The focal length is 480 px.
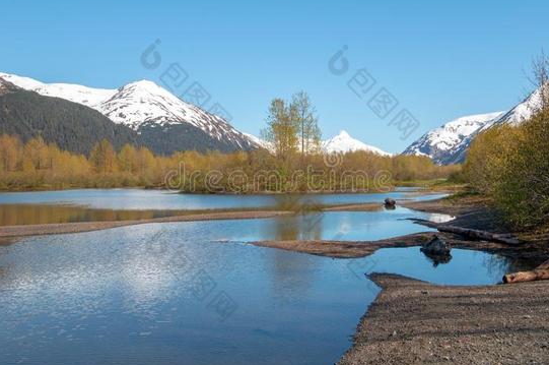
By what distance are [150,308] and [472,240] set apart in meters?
24.3

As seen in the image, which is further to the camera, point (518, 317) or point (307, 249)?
point (307, 249)

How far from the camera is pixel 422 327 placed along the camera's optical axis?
1405cm

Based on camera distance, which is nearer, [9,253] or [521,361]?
[521,361]

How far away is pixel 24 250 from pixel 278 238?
59.2ft

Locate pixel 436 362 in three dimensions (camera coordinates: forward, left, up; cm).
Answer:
(1107, -373, -412)

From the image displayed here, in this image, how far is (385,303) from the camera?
708 inches

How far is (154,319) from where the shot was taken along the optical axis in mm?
16783

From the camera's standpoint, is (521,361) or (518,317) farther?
(518,317)

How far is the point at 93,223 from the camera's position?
159 ft

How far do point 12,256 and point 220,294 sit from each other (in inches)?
669

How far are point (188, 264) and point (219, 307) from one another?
8930 mm

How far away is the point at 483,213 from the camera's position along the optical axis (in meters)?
48.9

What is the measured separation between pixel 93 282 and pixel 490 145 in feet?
180

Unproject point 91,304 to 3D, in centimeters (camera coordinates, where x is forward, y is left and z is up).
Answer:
(1879, 711, -474)

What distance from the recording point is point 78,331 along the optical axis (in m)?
15.6

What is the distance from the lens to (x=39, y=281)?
22930mm

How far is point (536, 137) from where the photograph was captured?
26773 mm

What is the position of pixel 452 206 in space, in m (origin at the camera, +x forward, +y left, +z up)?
(64.03, -23.65, -3.25)

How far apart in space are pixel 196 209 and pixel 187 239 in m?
29.0

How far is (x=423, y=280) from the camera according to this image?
22449mm

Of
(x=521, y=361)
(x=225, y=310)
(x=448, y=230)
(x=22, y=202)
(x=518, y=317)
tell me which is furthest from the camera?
(x=22, y=202)

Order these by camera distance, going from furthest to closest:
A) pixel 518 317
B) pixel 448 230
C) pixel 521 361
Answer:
pixel 448 230 → pixel 518 317 → pixel 521 361
